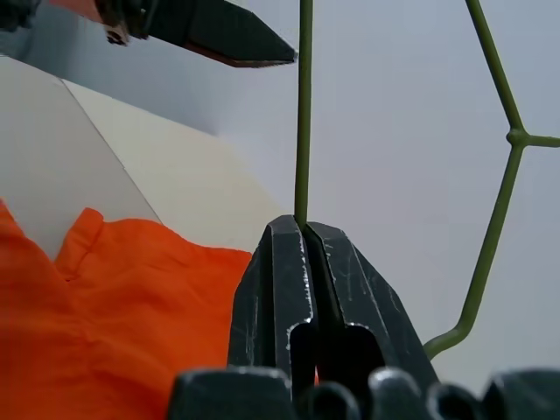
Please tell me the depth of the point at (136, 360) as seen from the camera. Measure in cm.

roughly 21.3 centimeters

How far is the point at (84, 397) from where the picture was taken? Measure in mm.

roughly 191 millimeters

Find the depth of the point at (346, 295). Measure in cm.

roughly 6.3 centimeters

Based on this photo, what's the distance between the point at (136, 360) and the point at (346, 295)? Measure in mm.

roughly 196 millimeters

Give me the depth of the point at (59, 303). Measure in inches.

roughly 8.7 inches

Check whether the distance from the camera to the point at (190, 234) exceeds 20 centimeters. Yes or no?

yes

